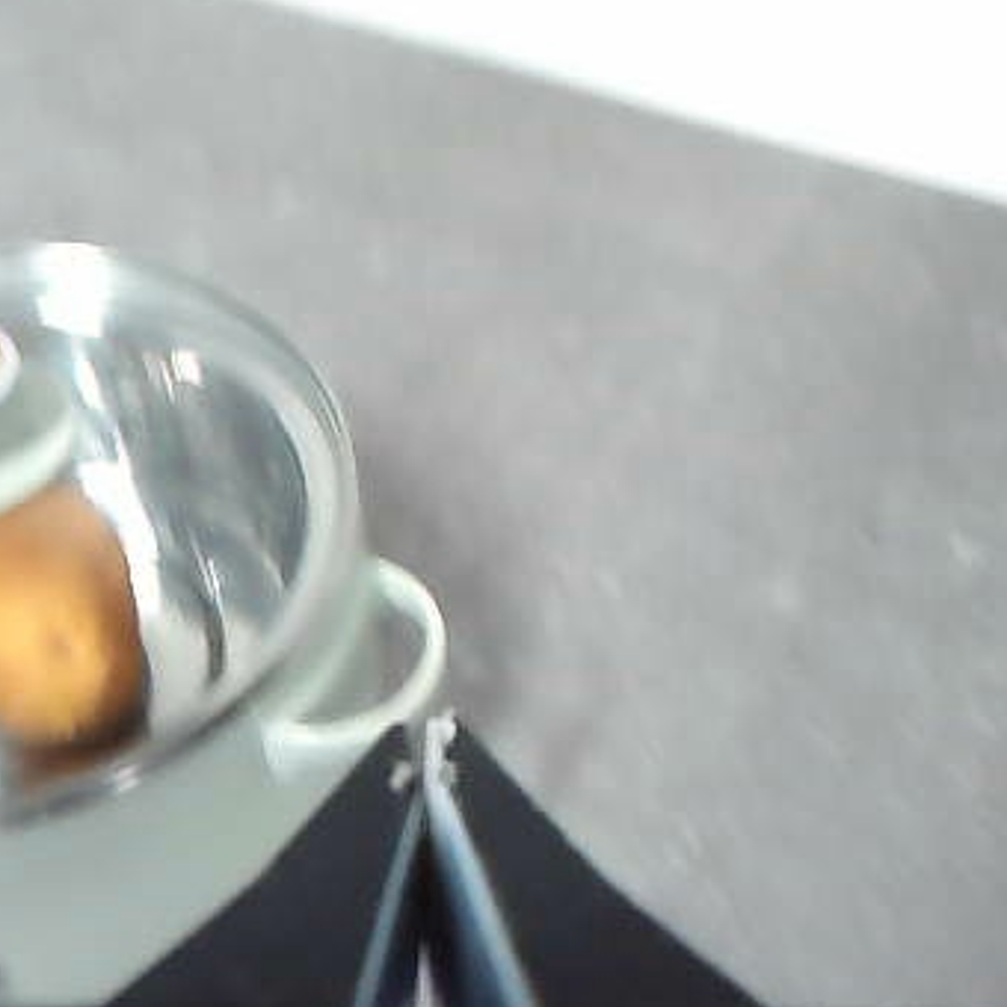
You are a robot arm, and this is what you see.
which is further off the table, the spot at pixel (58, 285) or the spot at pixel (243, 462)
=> spot at pixel (58, 285)
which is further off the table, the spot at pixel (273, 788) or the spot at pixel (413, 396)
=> spot at pixel (273, 788)
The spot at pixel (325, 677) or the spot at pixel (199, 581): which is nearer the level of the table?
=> spot at pixel (199, 581)
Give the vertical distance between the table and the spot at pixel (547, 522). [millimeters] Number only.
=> 0
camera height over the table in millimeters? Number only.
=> 447
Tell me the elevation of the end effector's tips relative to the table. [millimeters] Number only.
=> 331
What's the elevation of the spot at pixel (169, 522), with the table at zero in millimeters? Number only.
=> 57
